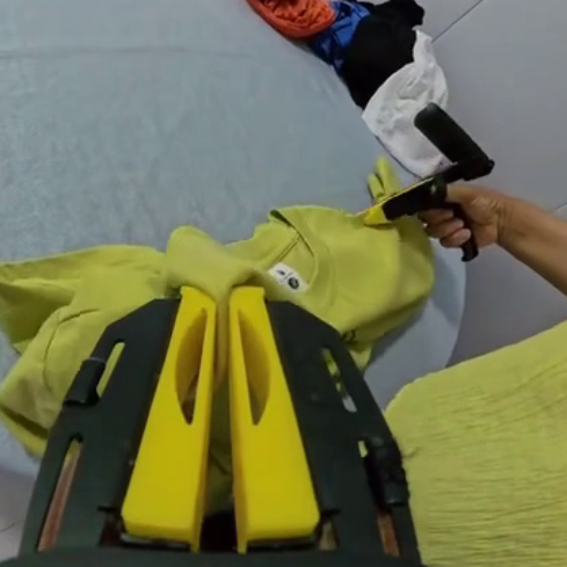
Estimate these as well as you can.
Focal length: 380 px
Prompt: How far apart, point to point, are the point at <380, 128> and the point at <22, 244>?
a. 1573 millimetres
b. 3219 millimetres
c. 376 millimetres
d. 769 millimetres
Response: d

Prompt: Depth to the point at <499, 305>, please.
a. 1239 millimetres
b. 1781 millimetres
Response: a

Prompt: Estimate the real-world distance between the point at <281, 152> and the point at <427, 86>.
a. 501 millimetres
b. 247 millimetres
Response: a

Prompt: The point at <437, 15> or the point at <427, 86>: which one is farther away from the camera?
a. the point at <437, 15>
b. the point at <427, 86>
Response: a

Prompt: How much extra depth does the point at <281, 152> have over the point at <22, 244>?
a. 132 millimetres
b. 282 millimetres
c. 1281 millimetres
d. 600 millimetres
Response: b

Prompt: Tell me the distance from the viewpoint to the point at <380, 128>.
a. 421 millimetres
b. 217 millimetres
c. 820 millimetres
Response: c

